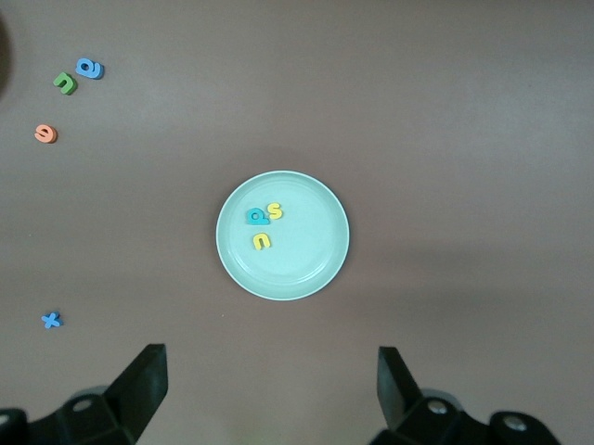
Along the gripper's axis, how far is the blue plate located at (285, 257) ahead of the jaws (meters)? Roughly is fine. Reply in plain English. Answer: About 0.40 m along the axis.
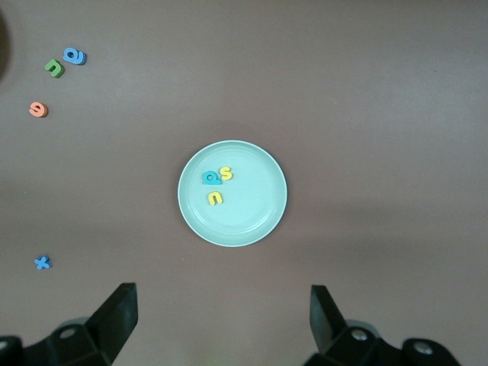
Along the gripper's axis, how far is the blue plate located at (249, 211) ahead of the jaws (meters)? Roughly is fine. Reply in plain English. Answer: About 0.40 m along the axis.
